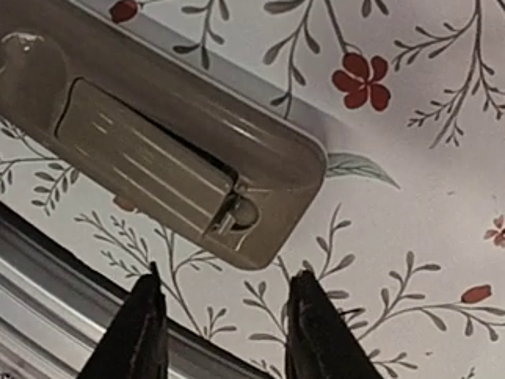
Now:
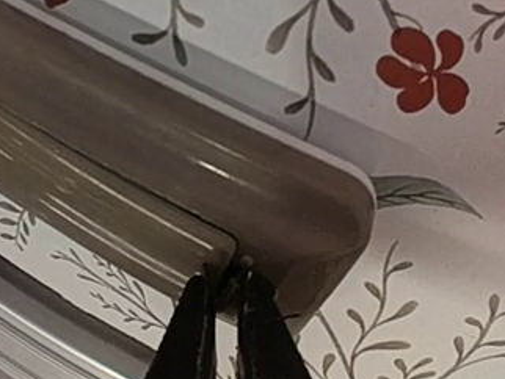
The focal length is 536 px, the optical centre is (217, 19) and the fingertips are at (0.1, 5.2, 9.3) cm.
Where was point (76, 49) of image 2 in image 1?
[141, 48]
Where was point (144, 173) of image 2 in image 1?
[180, 124]
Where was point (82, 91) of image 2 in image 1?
[144, 75]
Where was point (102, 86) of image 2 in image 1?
[158, 73]
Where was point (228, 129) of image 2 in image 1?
[237, 106]
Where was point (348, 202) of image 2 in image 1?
[311, 156]
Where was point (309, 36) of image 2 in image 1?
[291, 55]
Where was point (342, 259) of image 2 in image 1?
[303, 197]
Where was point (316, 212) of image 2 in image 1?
[288, 162]
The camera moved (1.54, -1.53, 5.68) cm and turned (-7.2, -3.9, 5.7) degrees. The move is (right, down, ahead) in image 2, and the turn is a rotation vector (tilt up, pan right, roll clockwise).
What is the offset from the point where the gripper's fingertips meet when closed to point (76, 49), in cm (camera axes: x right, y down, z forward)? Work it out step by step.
Match in image 1: (141, 48)
Lens distortion: small
Corrected for the turn = (141, 48) rotated by (7.2, 3.9, -5.7) degrees = (178, -14)
Parallax in x = 178 - 76 = 102 px
Pixels from centre = 178 - 217 = -39 px
Depth = (focal length · move right - pixels from centre · move ahead) / parallax = (536 · 1.54 - (-39) · 5.68) / 102 = (825.44 - (-221.52)) / 102 = 1046.96 / 102 = 10.3 cm
Right of the camera = (x - centre x) · depth / focal length = (76 - 217) · 10.3 / 536 = -2.7 cm
Down from the camera = (y - centre y) · depth / focal length = (49 - 19) · 10.3 / 536 = 0.6 cm
Offset = (right, down, depth) - fingertips = (-2.7, 0.6, 10.3) - (0.1, 5.2, 9.3) = (-2.8, -4.6, 1.0) cm
Between the fingers? no
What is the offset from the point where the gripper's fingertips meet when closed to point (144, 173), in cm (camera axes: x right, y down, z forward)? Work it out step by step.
Match in image 1: (180, 124)
Lens distortion: small
Corrected for the turn = (180, 124) rotated by (7.2, 3.9, -5.7) degrees = (224, 57)
Parallax in y = 57 - 173 = -116 px
Pixels from centre = 57 - 19 = 38 px
Depth = (focal length · move down - pixels from centre · move ahead) / parallax = (536 · (-1.53) - 38 · 5.68) / (-116) = (-820.08 - 215.84) / (-116) = -1035.92 / (-116) = 8.9 cm
Right of the camera = (x - centre x) · depth / focal length = (144 - 217) · 8.9 / 536 = -1.2 cm
Down from the camera = (y - centre y) · depth / focal length = (173 - 19) · 8.9 / 536 = 2.6 cm
Offset = (right, down, depth) - fingertips = (-1.2, 2.6, 8.9) - (0.1, 5.2, 9.3) = (-1.3, -2.6, -0.4) cm
Between the fingers? no
